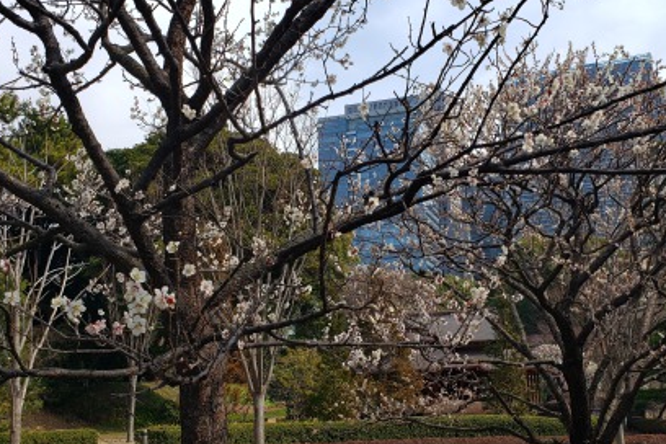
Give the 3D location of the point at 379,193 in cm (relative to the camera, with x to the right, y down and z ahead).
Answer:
(26, -16, 415)

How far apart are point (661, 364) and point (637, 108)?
3.36 metres

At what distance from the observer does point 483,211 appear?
10.1 meters

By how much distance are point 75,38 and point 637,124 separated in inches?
302

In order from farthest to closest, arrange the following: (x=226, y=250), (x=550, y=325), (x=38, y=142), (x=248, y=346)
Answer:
(x=38, y=142) > (x=226, y=250) > (x=550, y=325) > (x=248, y=346)

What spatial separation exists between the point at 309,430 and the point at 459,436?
13.6ft

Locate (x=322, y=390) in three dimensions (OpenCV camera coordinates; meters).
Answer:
(-0.29, 4.71, 21.08)

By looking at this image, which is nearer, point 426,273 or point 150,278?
point 150,278

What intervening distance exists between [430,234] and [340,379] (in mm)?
11818

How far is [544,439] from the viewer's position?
28.8 feet

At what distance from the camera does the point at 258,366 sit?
50.8ft

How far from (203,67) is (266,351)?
1356 centimetres

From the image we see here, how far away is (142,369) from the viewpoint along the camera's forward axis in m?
3.10

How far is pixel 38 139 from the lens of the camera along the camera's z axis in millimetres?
22143

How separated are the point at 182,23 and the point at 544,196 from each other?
4950mm

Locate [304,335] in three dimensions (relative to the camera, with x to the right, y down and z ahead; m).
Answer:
(-0.95, 3.79, 25.24)

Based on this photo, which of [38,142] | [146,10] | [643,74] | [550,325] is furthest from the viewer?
[38,142]

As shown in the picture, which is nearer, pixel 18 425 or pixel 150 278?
pixel 150 278

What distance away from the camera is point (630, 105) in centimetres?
1036

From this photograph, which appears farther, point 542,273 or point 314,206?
point 542,273

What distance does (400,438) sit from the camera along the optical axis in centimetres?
2071

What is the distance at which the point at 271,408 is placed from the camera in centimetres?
3010

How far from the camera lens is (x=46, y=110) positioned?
6734 mm
